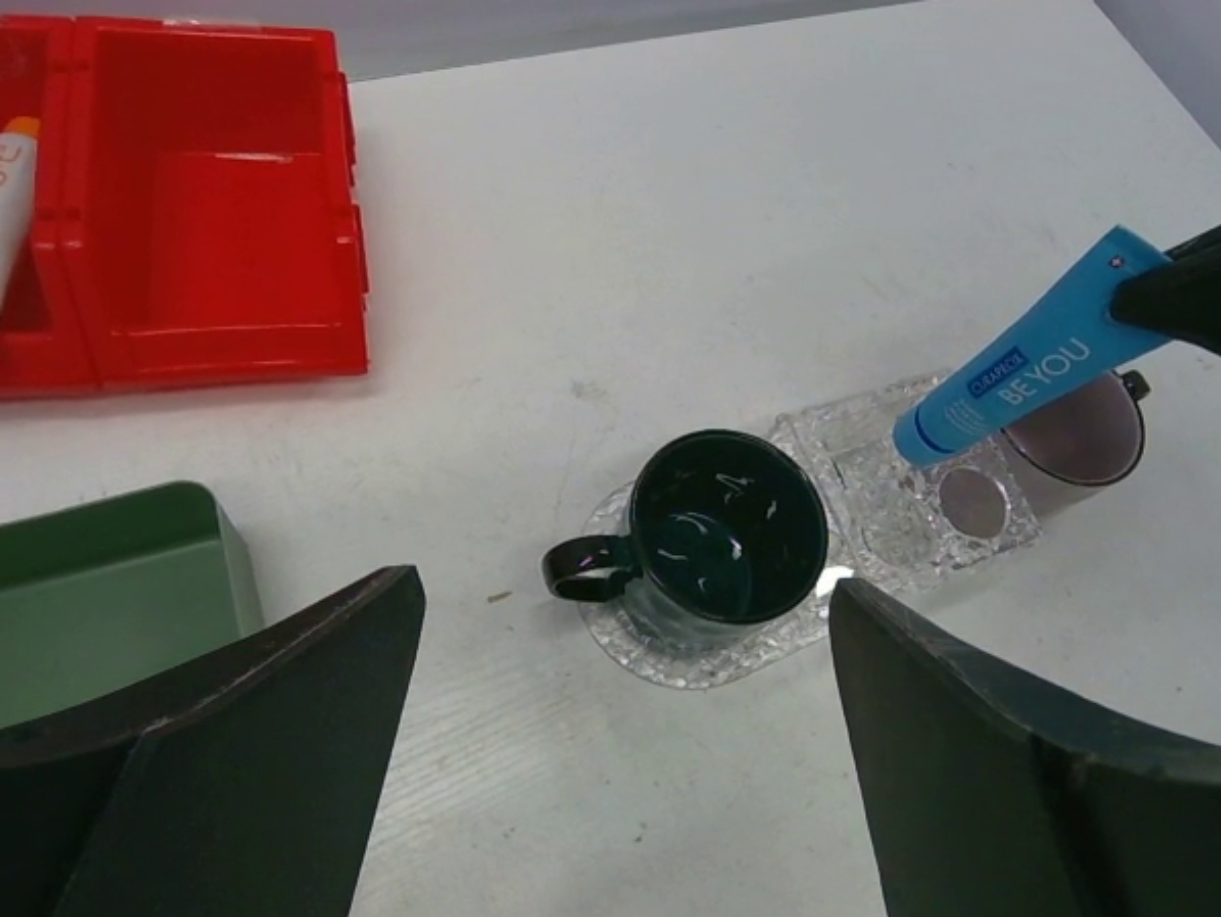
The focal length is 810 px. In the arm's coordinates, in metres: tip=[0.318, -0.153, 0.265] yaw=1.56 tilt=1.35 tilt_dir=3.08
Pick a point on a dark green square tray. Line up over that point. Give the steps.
Dark green square tray: at (119, 587)
Where the gripper would land: (525, 769)
Gap right in the image ≈ -0.190 m
Gap up in the image ≈ 0.070 m
Image right, in the arm's axes = (cos(yaw), sin(yaw)) = (cos(1.56), sin(1.56)) = (0.011, 1.000)
Image up, in the arm's axes = (-sin(yaw), cos(yaw)) = (-1.000, 0.011)
Move = gap right * image right + gap up * image up = -0.190 * (0.011, 1.000) + 0.070 * (-1.000, 0.011) = (-0.072, -0.189) m
Goal = tip + move = (0.318, -0.153) + (-0.072, -0.189) = (0.246, -0.342) m
Length of the move = sqrt((-0.072)^2 + (-0.189)^2) = 0.202 m
Lined up before moving (within 0.02 m)? 0.202 >= 0.02, so no
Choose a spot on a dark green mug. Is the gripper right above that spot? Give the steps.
Dark green mug: at (715, 552)
Where the gripper would land: (525, 769)
Gap right in the image ≈ 0.087 m
Gap up in the image ≈ 0.107 m
Image right, in the arm's axes = (cos(yaw), sin(yaw)) = (cos(1.56), sin(1.56)) = (0.011, 1.000)
Image up, in the arm's axes = (-sin(yaw), cos(yaw)) = (-1.000, 0.011)
Move = gap right * image right + gap up * image up = 0.087 * (0.011, 1.000) + 0.107 * (-1.000, 0.011) = (-0.106, 0.088) m
Goal = tip + move = (0.318, -0.153) + (-0.106, 0.088) = (0.212, -0.065) m
Length of the move = sqrt((-0.106)^2 + 0.088^2) = 0.138 m
Lined up (within 0.02 m)? 0.138 >= 0.02, so no
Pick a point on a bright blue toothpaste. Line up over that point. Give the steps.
Bright blue toothpaste: at (1068, 338)
Where the gripper would land: (525, 769)
Gap right in the image ≈ 0.166 m
Gap up in the image ≈ 0.126 m
Image right, in the arm's axes = (cos(yaw), sin(yaw)) = (cos(1.56), sin(1.56)) = (0.011, 1.000)
Image up, in the arm's axes = (-sin(yaw), cos(yaw)) = (-1.000, 0.011)
Move = gap right * image right + gap up * image up = 0.166 * (0.011, 1.000) + 0.126 * (-1.000, 0.011) = (-0.124, 0.167) m
Goal = tip + move = (0.318, -0.153) + (-0.124, 0.167) = (0.194, 0.014) m
Length of the move = sqrt((-0.124)^2 + 0.167^2) = 0.208 m
Lined up before moving (within 0.02 m)? 0.208 >= 0.02, so no
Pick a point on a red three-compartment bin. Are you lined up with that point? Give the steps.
Red three-compartment bin: at (192, 256)
Where the gripper would land: (525, 769)
Gap right in the image ≈ -0.202 m
Gap up in the image ≈ 0.256 m
Image right, in the arm's axes = (cos(yaw), sin(yaw)) = (cos(1.56), sin(1.56)) = (0.011, 1.000)
Image up, in the arm's axes = (-sin(yaw), cos(yaw)) = (-1.000, 0.011)
Move = gap right * image right + gap up * image up = -0.202 * (0.011, 1.000) + 0.256 * (-1.000, 0.011) = (-0.258, -0.199) m
Goal = tip + move = (0.318, -0.153) + (-0.258, -0.199) = (0.060, -0.352) m
Length of the move = sqrt((-0.258)^2 + (-0.199)^2) = 0.326 m
Lined up (within 0.02 m)? 0.326 >= 0.02, so no
